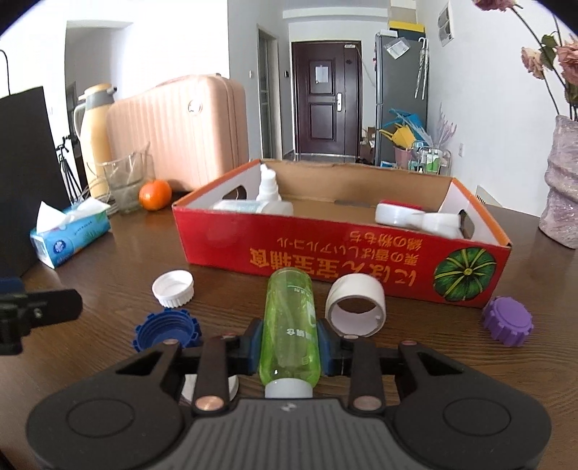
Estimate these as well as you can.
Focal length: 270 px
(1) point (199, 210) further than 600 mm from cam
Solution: No
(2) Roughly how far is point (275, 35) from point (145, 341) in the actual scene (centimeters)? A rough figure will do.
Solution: Around 436 cm
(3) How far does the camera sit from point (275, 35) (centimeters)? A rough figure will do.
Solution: Around 292 cm
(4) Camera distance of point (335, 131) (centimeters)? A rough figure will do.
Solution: Around 421 cm
